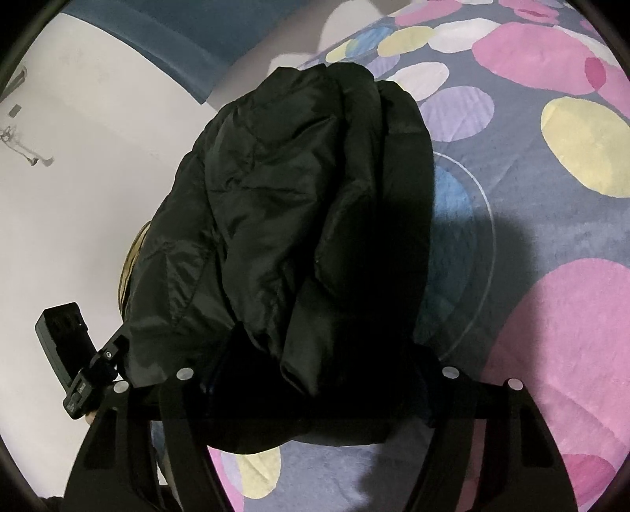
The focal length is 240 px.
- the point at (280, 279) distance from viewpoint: 3.8 in
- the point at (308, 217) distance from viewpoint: 3.9 in
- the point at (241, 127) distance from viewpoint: 4.7 in
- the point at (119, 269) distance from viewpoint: 33.1 in
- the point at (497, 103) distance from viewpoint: 4.5 in
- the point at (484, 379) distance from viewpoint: 3.1 in
